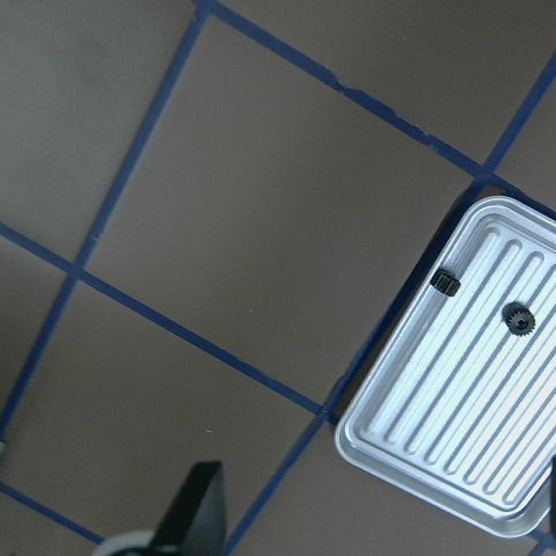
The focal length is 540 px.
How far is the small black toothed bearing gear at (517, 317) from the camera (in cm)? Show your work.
Real size ≈ 2.7 cm
Edges: (510, 304), (527, 334)
Apparent size = √((527 − 510)² + (334 − 304)²) = 34 px
Distance from the camera = focal length × real size ÷ apparent size = 540 × 2.7 ÷ 34 = 42.9 cm
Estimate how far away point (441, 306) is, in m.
0.432
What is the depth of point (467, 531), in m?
0.487
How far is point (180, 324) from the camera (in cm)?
45.5
